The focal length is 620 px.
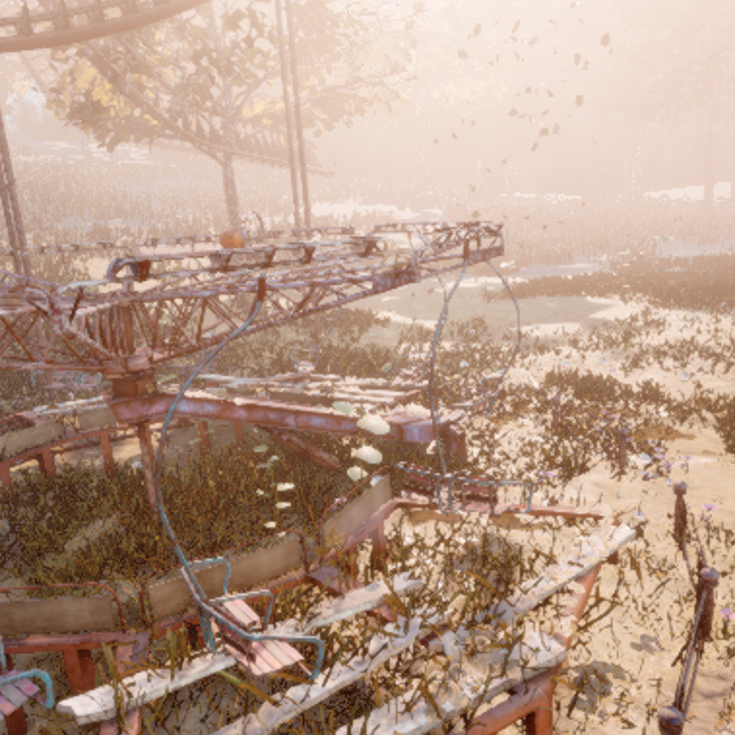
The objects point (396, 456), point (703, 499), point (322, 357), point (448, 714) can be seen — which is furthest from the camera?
point (322, 357)

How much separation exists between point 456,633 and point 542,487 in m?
4.50

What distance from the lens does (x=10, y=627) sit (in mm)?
5653

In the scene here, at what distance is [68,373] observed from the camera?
12807 mm

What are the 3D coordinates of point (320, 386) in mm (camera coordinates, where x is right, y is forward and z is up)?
(-964, 13134, -410)

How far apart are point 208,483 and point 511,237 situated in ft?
122

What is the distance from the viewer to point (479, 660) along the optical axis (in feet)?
15.8

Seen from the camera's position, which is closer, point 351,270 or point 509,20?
point 351,270

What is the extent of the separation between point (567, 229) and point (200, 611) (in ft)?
151

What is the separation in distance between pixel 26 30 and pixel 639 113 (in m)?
53.4

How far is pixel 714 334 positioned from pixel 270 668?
52.1 feet

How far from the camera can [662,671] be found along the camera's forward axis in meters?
5.53

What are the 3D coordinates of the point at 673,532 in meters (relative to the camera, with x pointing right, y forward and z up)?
(3.96, 7.90, -2.13)

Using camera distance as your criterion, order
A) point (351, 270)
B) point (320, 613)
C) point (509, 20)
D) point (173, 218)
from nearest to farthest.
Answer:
point (320, 613) → point (351, 270) → point (173, 218) → point (509, 20)

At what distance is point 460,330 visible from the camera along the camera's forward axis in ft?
63.1

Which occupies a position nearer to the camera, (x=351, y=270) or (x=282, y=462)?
(x=351, y=270)

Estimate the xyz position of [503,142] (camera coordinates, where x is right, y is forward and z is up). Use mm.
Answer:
(15017, 67821, 24735)

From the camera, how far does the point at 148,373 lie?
334 inches

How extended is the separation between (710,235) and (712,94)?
18.9m

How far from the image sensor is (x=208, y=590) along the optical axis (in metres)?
5.93

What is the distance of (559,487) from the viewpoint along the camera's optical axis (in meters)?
9.39

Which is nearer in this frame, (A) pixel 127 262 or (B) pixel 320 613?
(A) pixel 127 262

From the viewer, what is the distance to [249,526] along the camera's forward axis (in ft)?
27.8
